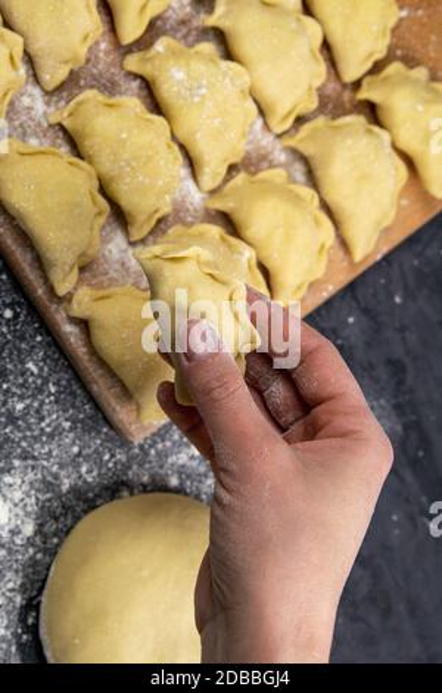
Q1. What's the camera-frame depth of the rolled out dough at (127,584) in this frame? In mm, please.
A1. I'd estimate 915 millimeters.

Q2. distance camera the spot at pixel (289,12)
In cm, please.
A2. Somewhere near 98.4 centimeters.

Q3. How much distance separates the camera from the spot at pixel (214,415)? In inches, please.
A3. 29.1 inches from the camera.

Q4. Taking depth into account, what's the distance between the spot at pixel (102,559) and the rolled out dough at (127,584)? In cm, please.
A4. 2.2 centimeters

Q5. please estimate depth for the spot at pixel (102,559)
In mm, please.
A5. The depth is 921 millimeters.

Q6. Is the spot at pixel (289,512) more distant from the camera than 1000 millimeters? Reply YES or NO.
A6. NO

